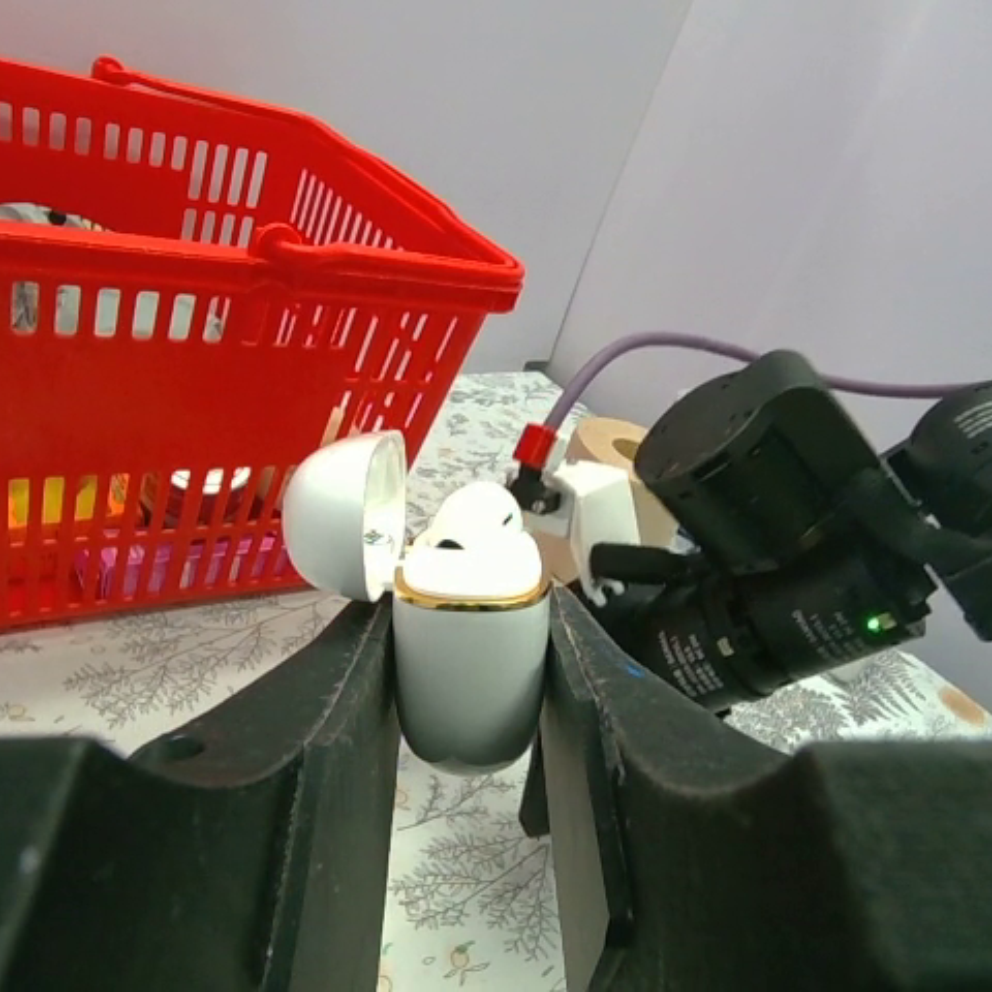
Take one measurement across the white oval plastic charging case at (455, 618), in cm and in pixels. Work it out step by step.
Real span ≈ 5.2 cm
Edges: (341, 440), (532, 739)
Apparent span = √((532 − 341)² + (739 − 440)²) = 355 px
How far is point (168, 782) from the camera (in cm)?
4.2
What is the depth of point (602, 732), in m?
0.082
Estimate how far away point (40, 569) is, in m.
0.416
